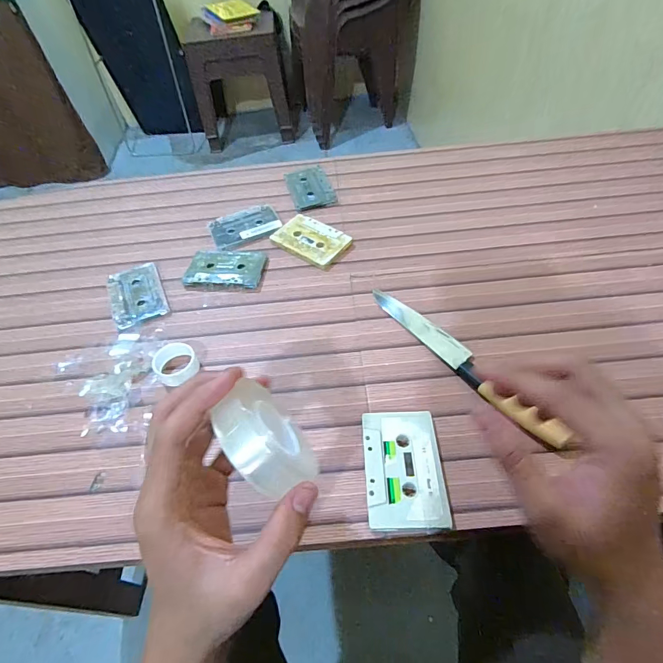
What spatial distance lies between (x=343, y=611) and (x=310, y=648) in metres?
0.097

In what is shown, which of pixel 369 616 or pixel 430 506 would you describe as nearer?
pixel 430 506

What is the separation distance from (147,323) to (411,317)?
31.1 centimetres

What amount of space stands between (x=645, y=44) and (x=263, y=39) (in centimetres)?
194.2

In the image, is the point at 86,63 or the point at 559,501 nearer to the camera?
the point at 559,501

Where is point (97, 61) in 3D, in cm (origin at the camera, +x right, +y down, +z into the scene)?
(-121.5, -140.0, 204.5)

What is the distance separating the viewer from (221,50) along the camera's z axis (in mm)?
2087

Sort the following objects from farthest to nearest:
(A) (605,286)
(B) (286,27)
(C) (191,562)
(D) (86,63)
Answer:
(B) (286,27) → (D) (86,63) → (A) (605,286) → (C) (191,562)

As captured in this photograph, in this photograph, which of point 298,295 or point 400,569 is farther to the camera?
point 400,569

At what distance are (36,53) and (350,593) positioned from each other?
2464 mm

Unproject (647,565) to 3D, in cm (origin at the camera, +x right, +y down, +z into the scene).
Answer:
(17.4, 12.9, 21.7)

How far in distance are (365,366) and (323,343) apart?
54 millimetres

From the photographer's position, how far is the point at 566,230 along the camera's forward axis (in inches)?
21.32

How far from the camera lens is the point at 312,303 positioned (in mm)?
476

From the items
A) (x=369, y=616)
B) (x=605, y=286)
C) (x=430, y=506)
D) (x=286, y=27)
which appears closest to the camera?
(x=430, y=506)

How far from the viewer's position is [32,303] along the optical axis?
2.014 ft

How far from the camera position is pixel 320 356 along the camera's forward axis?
0.424 metres

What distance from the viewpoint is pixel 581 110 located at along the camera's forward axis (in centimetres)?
89.3

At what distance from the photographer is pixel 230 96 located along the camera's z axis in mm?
2245

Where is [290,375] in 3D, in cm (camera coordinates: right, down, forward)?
(-4.3, 4.6, 40.6)

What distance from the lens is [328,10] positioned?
1896 millimetres

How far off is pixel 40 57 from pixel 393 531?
245.8 cm

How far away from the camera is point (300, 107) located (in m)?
2.279
